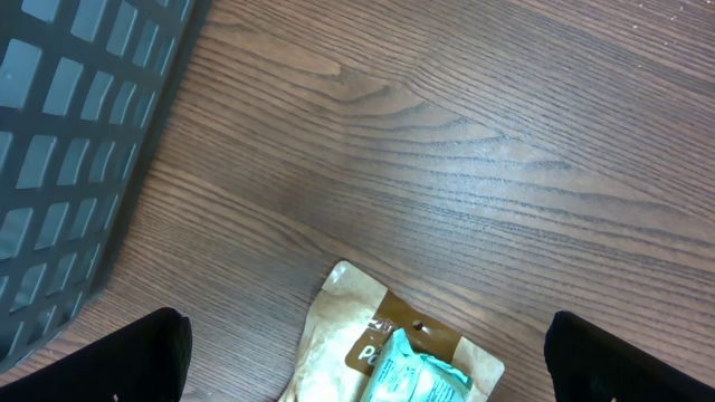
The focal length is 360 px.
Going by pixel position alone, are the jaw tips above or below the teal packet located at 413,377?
above

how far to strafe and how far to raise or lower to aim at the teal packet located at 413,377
right: 3.7 centimetres, down: 14.6 centimetres

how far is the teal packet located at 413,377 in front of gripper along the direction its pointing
about 9.9 centimetres

